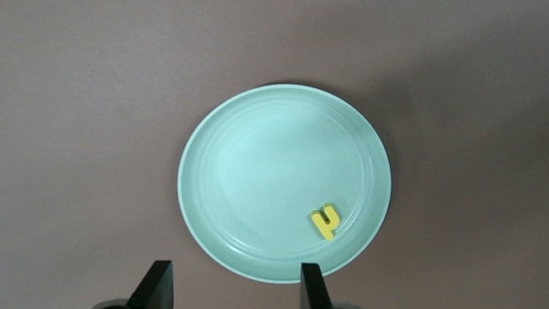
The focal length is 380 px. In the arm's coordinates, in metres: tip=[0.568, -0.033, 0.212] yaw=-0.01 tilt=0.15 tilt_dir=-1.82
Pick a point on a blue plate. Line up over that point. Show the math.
Blue plate: pixel (280, 153)
Where the gripper would land: (257, 159)
Error right in the image ~ 0.023 m
Error up in the image ~ 0.006 m
Image right, in the arm's axes = (cos(yaw), sin(yaw)) = (cos(-0.01), sin(-0.01)) = (1.000, -0.010)
Image up, in the arm's axes = (-sin(yaw), cos(yaw)) = (0.010, 1.000)
Move = error right * image right + error up * image up = 0.023 * (1.000, -0.010) + 0.006 * (0.010, 1.000) = (0.023, 0.006) m
Goal = tip + move = (0.568, -0.033) + (0.023, 0.006) = (0.591, -0.027) m
Distance to move = sqrt(0.023**2 + 0.006**2) = 0.024 m
Lined up to begin with (within 0.02 m)? 0.024 >= 0.02, so no
